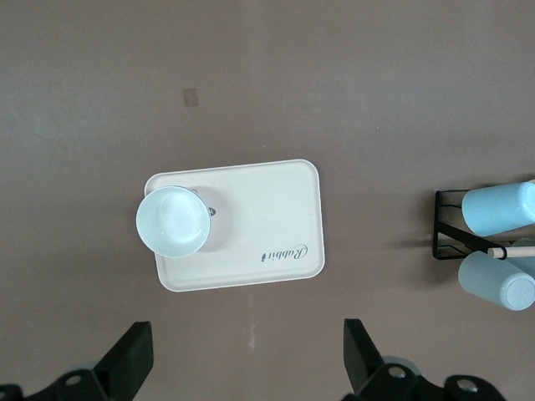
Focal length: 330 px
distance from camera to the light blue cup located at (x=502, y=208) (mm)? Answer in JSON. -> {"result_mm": 450}
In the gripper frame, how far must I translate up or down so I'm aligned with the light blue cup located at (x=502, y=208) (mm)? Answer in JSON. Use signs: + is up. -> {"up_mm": 31}
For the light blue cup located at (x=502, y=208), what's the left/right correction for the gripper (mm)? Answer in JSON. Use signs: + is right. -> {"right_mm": 336}
